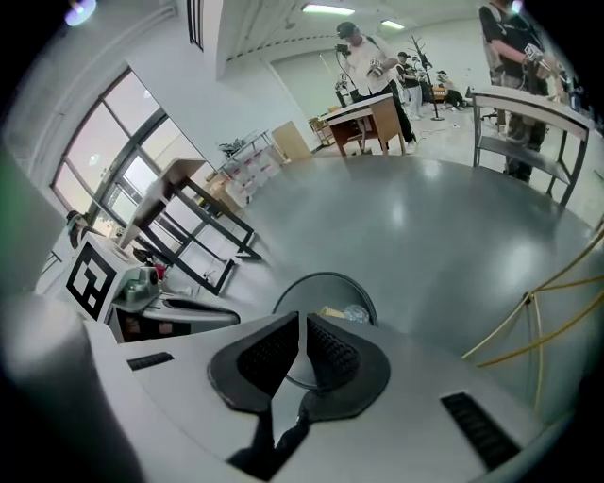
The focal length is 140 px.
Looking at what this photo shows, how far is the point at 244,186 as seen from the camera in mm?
2352

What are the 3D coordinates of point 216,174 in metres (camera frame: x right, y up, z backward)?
(-1.580, 1.291, -2.228)

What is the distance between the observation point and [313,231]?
34.35 inches

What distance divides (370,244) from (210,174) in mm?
2890

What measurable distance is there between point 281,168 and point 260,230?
188.1cm

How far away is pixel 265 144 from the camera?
2558mm

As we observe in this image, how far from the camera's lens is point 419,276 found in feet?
1.375

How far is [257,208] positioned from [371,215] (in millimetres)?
1377

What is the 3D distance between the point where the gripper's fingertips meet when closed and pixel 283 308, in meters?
0.261

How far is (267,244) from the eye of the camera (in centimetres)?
104.5

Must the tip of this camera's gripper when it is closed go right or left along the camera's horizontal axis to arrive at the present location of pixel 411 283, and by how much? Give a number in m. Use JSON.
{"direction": "right", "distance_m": 0.387}

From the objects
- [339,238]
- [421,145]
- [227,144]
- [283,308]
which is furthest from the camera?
[227,144]

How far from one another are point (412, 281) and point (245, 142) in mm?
2865

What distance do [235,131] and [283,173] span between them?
1487mm

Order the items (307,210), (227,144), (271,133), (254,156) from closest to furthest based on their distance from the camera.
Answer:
(307,210) < (227,144) < (254,156) < (271,133)

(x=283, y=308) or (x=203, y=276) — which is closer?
(x=283, y=308)

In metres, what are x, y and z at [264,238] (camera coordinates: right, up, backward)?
(-0.309, 0.050, -1.130)

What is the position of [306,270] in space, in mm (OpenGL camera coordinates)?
(16, -130, -709)

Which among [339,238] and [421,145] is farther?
[421,145]

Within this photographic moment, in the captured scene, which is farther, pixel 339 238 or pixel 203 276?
pixel 203 276

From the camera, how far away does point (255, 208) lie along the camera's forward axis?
1760 millimetres

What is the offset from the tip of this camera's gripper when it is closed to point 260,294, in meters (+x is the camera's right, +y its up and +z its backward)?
(-0.231, -0.227, -0.643)

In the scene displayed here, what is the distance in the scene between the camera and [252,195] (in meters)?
2.293

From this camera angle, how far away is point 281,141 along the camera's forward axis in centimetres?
271.5

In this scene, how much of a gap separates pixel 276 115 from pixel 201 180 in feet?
6.952

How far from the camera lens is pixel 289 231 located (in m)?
1.009

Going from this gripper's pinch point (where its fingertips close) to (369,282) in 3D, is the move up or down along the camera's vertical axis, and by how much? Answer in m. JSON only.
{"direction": "down", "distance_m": 0.094}
